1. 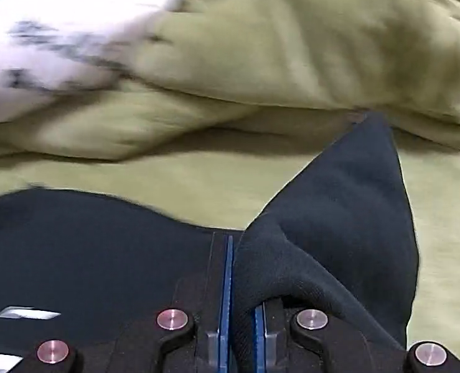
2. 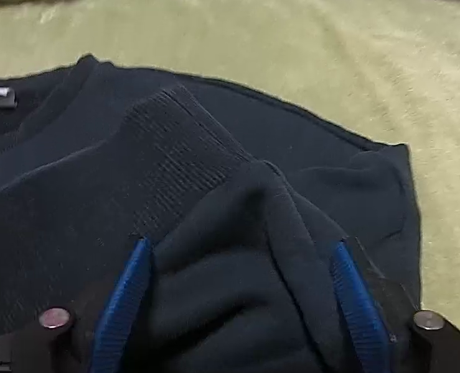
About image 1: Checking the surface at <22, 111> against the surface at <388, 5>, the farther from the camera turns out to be the surface at <22, 111>.
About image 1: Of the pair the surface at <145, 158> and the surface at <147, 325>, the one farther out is the surface at <145, 158>.
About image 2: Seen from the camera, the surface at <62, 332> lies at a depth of 74 mm.
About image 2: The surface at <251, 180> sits 137 mm from the camera.
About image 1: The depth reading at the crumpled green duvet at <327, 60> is 392 mm.
